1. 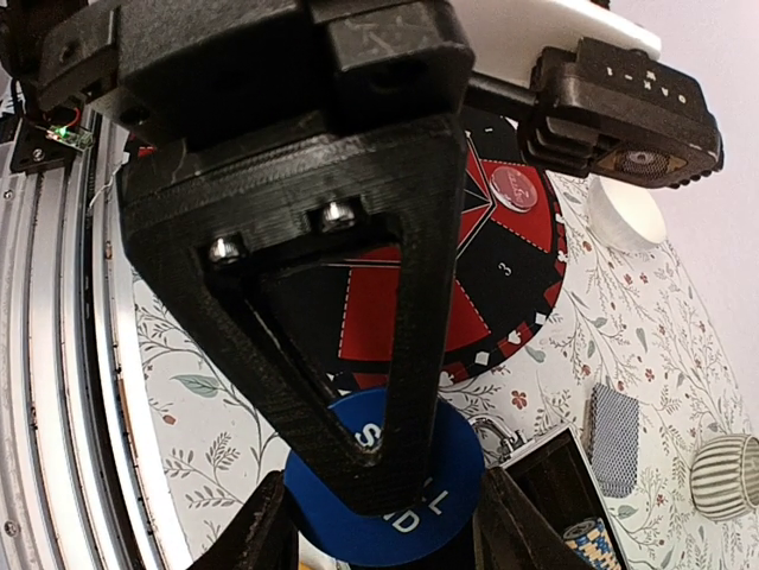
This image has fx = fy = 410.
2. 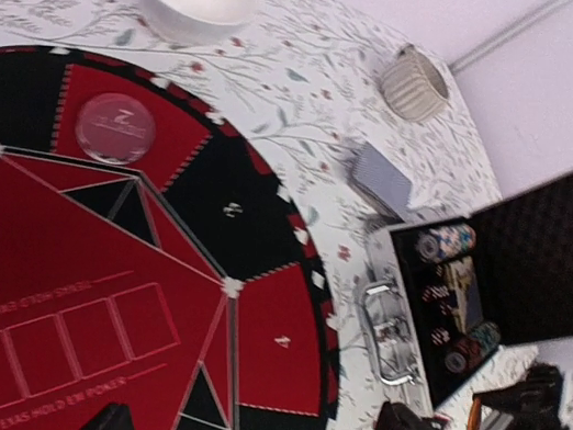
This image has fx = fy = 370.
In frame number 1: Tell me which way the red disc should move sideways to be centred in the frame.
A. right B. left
B
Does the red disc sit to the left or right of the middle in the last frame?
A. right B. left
B
